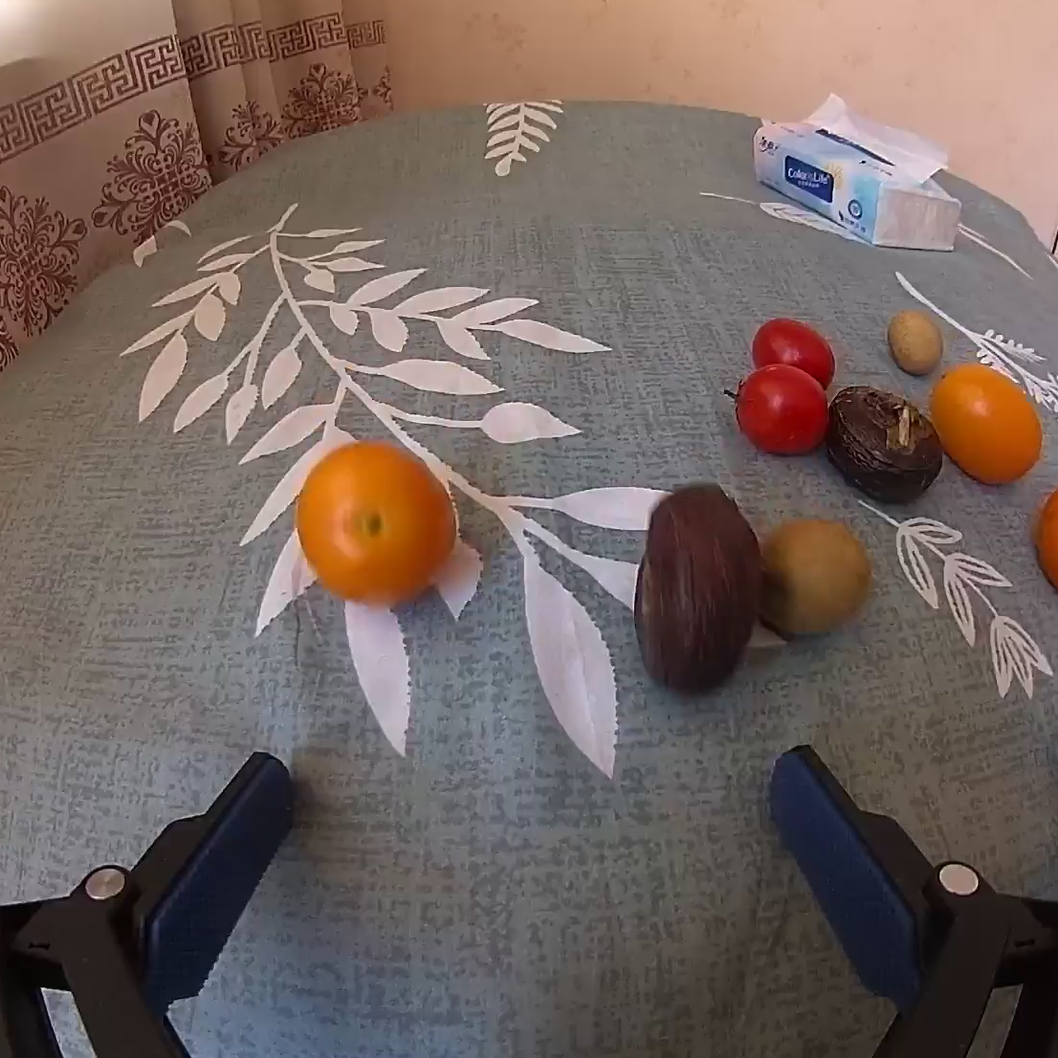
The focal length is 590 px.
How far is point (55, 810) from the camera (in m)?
0.100
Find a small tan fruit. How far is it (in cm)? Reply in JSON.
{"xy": [815, 590], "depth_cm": 11.4}
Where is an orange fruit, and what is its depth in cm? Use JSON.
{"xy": [374, 517], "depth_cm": 11.0}
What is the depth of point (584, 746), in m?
0.115
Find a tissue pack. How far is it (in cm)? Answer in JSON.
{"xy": [815, 166], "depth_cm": 26.5}
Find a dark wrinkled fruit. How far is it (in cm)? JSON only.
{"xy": [698, 577], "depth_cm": 10.1}
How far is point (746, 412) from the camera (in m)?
0.156
